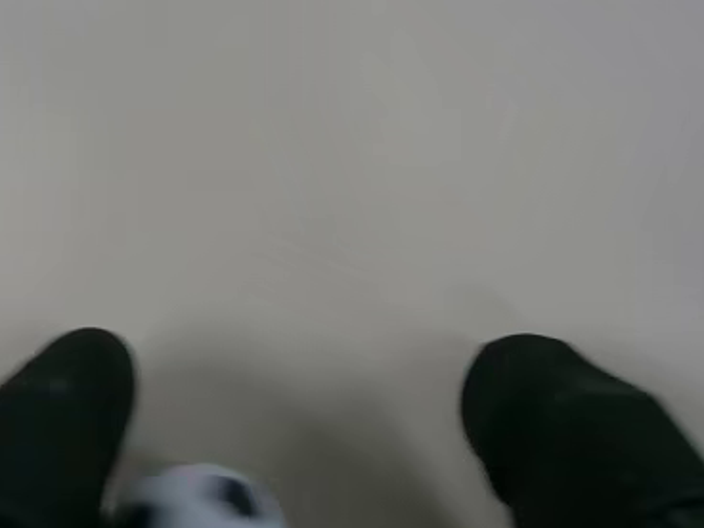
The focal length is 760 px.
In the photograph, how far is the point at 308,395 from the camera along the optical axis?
107 mm

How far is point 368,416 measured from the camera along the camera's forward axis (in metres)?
0.10

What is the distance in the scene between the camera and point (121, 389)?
87 millimetres

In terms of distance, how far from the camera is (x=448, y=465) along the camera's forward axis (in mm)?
101

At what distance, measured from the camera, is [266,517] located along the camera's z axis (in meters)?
0.08

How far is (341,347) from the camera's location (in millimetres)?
111

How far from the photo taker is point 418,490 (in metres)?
0.10

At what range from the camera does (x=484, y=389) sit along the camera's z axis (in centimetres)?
9.5

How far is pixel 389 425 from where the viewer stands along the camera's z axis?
104 mm
